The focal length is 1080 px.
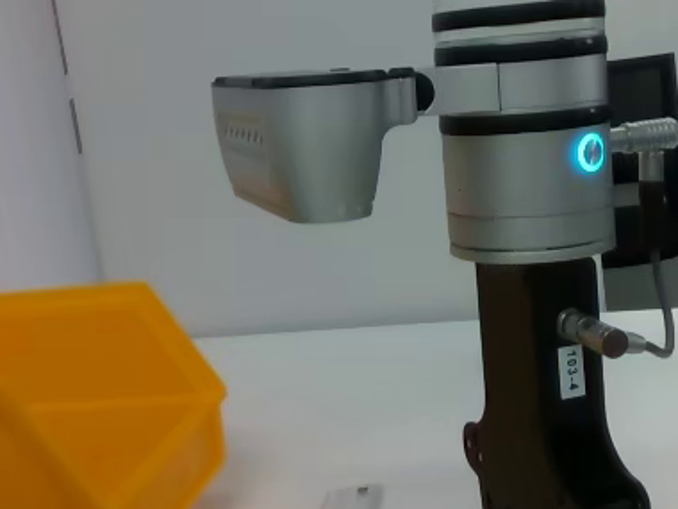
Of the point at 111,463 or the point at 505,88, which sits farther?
the point at 111,463

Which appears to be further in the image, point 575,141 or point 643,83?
point 643,83

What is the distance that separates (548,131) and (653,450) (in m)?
0.291

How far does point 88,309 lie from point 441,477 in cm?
19.9

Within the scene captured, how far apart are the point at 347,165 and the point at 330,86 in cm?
2.4

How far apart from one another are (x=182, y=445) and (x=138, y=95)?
0.413 metres

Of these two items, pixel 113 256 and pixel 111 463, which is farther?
pixel 113 256

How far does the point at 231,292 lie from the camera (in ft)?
2.879

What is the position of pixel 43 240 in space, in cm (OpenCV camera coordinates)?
(-22.0, -1.1, 81.8)

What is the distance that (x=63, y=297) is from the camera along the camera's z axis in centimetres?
55.9

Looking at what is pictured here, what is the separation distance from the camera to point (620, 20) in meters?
2.695

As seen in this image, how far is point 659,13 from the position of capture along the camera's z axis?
8.755 feet

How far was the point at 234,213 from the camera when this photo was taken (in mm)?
860

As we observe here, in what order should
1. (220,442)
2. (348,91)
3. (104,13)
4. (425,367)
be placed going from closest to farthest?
(348,91) < (220,442) < (425,367) < (104,13)

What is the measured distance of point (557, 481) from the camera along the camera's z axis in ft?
1.110

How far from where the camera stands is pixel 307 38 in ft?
2.666

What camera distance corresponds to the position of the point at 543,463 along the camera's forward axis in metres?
0.344

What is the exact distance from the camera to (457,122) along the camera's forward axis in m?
0.340

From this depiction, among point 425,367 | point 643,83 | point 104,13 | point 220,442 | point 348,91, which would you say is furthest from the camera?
point 643,83

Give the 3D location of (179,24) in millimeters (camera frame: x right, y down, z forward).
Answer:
(-123, -177, 831)

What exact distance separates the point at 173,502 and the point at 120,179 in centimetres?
42.6

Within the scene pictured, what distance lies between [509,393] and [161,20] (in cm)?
56.3

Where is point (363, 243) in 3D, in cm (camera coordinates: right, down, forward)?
(1.9, -0.8, 84.4)
